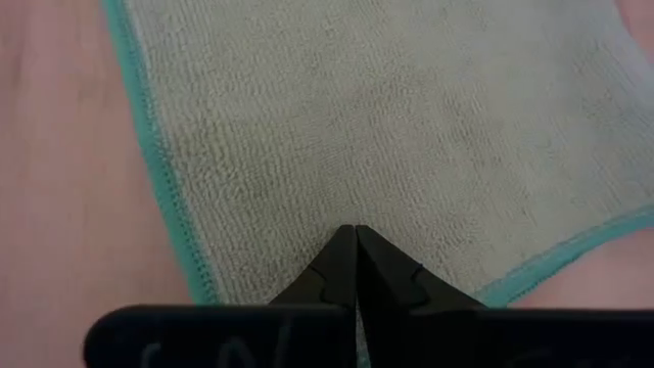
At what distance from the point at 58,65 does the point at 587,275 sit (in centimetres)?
20.6

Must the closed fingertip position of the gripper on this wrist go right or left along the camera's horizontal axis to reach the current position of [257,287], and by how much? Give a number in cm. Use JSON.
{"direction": "left", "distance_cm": 3.3}

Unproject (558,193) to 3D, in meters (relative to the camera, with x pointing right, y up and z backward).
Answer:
(0.094, -0.002, -0.135)

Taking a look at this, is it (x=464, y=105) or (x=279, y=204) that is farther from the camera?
(x=464, y=105)

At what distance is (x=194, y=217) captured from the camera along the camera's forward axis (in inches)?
4.07

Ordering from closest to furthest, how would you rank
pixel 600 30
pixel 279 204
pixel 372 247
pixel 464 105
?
pixel 372 247 → pixel 279 204 → pixel 464 105 → pixel 600 30

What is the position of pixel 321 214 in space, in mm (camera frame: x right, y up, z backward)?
(-3, -9, -112)

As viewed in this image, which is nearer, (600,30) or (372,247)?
(372,247)

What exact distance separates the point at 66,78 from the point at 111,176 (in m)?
0.035

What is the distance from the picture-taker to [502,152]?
133 mm

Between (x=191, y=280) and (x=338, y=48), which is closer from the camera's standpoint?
(x=191, y=280)

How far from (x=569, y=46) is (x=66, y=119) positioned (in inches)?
8.12

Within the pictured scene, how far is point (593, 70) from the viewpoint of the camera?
154mm

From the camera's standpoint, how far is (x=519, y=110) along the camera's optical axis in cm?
14.0

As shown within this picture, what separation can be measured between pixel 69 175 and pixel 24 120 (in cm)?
2.2

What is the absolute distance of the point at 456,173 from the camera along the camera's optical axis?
0.127 meters

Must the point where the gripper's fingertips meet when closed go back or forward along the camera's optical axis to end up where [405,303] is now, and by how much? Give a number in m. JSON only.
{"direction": "back", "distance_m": 0.050}

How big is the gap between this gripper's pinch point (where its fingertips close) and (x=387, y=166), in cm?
3.1

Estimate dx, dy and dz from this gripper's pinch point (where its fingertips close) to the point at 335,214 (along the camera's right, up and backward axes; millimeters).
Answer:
(-8, 10, -4)

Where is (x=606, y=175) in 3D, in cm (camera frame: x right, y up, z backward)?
(12.0, 0.5, -14.2)

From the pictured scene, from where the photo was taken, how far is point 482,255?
12.2cm

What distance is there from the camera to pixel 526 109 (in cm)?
14.1

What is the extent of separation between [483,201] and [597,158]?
0.206 ft

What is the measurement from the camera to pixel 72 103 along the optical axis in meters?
0.102

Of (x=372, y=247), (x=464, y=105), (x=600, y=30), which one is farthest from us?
(x=600, y=30)

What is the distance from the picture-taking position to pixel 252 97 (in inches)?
4.54

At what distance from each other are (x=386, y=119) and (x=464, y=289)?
68 mm
